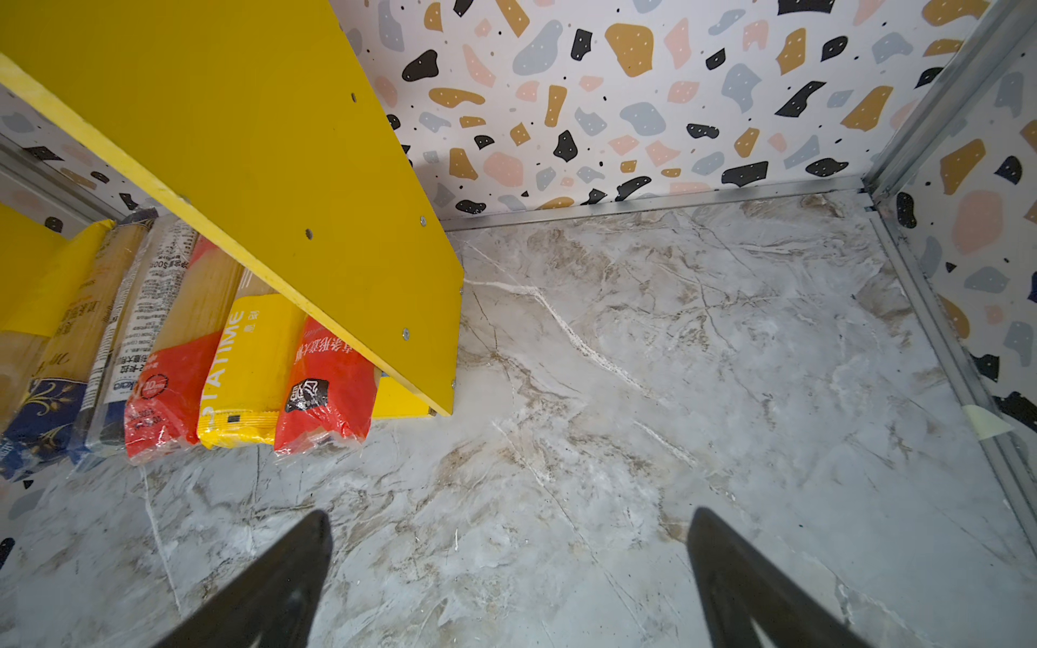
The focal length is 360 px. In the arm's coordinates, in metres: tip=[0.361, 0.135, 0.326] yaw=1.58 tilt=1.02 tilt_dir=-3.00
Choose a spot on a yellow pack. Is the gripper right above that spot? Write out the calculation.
Yellow pack: pixel (246, 383)
Where the gripper would land: (576, 544)
Offset right in the image ≈ -0.251 m
Offset up in the image ≈ 0.109 m
Image right, in the arm's axes = (cos(yaw), sin(yaw)) = (cos(1.58), sin(1.58)) = (-0.009, 1.000)
Image up, in the arm's axes = (-sin(yaw), cos(yaw)) = (-1.000, -0.009)
Move = offset right · image right + offset up · image up = -0.251 · (-0.009, 1.000) + 0.109 · (-1.000, -0.009) = (-0.107, -0.252) m
New position = tip + move = (0.361, 0.135) + (-0.107, -0.252) = (0.254, -0.117) m
Length of the move = √((-0.107)² + (-0.252)²) = 0.274 m
Lined up (within 0.02 m)? 0.274 ≥ 0.02, so no
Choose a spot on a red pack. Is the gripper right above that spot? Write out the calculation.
Red pack: pixel (332, 379)
Where the gripper would land: (576, 544)
Offset right in the image ≈ -0.161 m
Offset up in the image ≈ 0.101 m
Image right, in the arm's axes = (cos(yaw), sin(yaw)) = (cos(1.58), sin(1.58)) = (-0.009, 1.000)
Image up, in the arm's axes = (-sin(yaw), cos(yaw)) = (-1.000, -0.009)
Move = offset right · image right + offset up · image up = -0.161 · (-0.009, 1.000) + 0.101 · (-1.000, -0.009) = (-0.100, -0.162) m
New position = tip + move = (0.361, 0.135) + (-0.100, -0.162) = (0.261, -0.027) m
Length of the move = √((-0.100)² + (-0.162)²) = 0.190 m
Lined up (within 0.02 m)? 0.190 ≥ 0.02, so no
